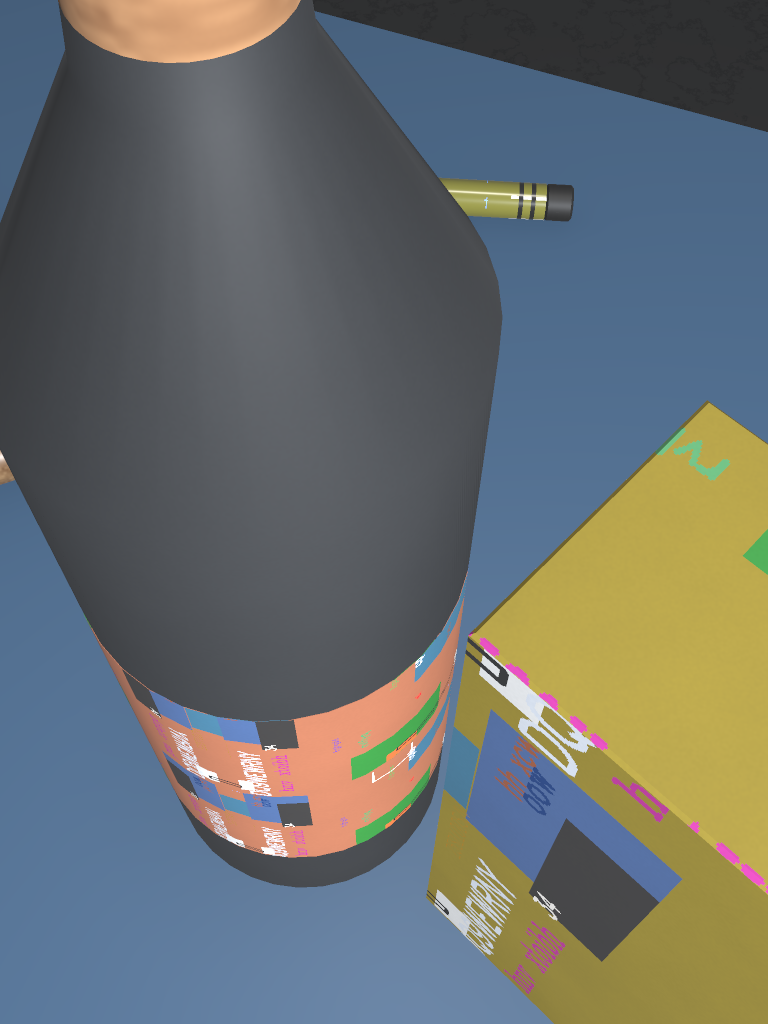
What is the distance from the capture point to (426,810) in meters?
0.391

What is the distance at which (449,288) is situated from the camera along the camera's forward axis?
0.182 meters

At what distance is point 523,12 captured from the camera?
1.589 m

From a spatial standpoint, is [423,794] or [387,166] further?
[423,794]

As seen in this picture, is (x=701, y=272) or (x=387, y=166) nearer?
(x=387, y=166)

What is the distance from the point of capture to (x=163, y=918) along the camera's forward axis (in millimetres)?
377

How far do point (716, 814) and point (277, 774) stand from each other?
120 millimetres

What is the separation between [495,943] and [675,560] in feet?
0.602

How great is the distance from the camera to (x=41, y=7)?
583 millimetres

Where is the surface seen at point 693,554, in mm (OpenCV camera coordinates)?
(53, 7, 206)

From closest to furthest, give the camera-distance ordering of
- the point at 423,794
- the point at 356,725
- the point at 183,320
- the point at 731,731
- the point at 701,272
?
the point at 183,320 → the point at 731,731 → the point at 356,725 → the point at 423,794 → the point at 701,272

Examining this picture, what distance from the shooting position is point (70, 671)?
0.417m

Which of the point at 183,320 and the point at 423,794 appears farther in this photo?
the point at 423,794

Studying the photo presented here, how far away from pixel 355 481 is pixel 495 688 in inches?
1.99

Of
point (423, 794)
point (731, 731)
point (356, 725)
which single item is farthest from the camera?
point (423, 794)

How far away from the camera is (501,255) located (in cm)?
50.8

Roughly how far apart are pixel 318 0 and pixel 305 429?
1.577 metres

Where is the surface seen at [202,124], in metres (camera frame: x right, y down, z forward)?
(-0.022, -0.046, 0.145)

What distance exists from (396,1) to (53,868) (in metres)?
1.453

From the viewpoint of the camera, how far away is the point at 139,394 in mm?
166

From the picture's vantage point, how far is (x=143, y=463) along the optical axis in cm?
17.2

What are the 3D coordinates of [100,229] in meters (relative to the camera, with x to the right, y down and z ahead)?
(-0.036, -0.036, 0.156)

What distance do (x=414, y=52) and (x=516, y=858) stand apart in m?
0.419
